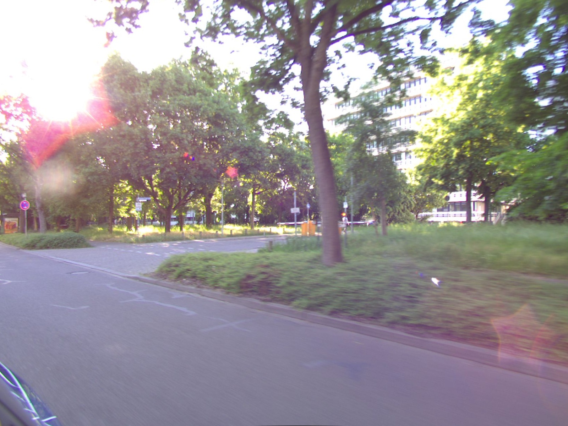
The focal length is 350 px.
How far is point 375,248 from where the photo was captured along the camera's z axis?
41.8 feet

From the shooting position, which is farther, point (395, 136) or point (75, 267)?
point (395, 136)

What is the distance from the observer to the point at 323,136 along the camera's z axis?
23.5 feet

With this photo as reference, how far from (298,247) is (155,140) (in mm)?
14077

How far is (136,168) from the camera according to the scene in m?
24.1

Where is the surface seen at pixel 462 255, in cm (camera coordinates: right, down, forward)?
(519, 120, 1005)

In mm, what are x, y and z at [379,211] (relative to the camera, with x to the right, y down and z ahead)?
(3936, -82, 14335)

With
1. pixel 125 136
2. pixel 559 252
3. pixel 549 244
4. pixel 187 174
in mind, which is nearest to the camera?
pixel 559 252

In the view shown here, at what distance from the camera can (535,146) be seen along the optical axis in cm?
2643

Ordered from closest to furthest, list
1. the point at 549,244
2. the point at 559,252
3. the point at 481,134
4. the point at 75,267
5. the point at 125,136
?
the point at 559,252 → the point at 549,244 → the point at 75,267 → the point at 481,134 → the point at 125,136

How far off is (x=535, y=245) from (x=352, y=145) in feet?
118

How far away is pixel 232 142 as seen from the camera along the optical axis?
27.0 meters

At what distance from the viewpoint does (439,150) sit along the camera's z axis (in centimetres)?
2172

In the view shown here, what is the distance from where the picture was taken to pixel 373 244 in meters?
13.0

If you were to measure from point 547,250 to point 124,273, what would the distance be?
12715 mm

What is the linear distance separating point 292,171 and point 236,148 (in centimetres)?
643

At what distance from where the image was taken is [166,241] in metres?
24.5

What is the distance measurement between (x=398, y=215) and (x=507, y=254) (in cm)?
3566

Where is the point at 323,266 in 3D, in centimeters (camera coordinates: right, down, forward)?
(83, 108, 737)

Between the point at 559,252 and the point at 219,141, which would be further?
the point at 219,141

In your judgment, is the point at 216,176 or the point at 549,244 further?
the point at 216,176

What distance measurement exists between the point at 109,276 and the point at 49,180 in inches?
767

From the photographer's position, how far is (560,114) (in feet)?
23.8
